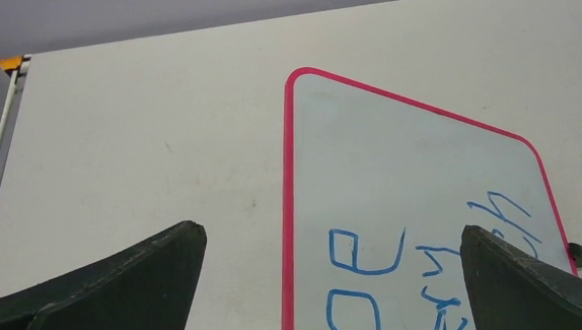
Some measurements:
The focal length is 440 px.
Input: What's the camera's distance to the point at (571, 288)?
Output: 0.081 m
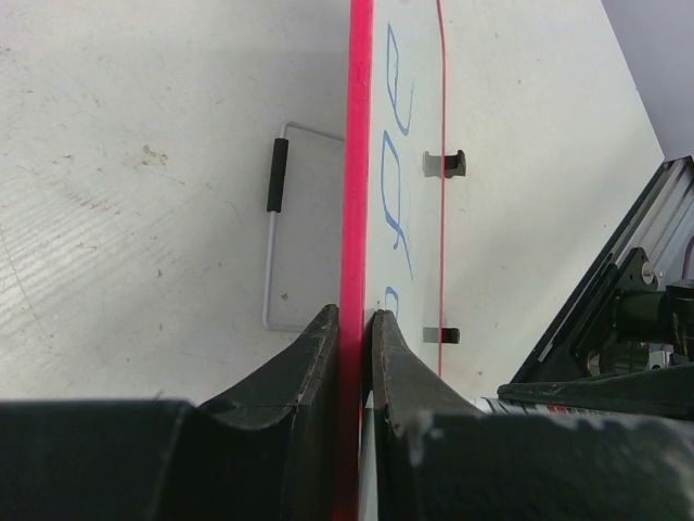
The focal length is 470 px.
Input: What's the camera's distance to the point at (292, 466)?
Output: 0.068 m
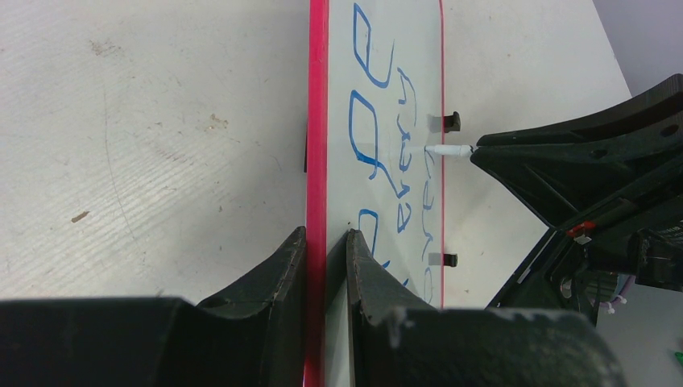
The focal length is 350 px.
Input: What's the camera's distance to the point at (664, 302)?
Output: 0.607 m
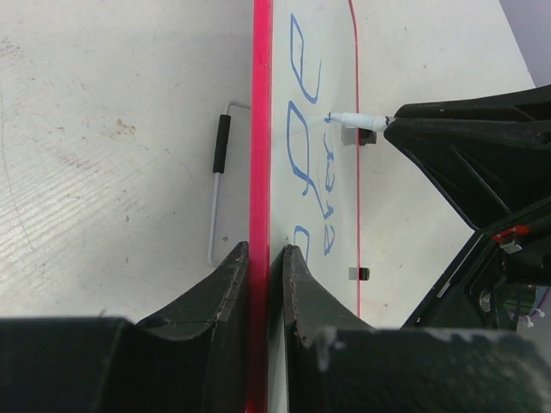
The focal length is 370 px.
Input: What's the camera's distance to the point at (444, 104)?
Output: 0.206 m
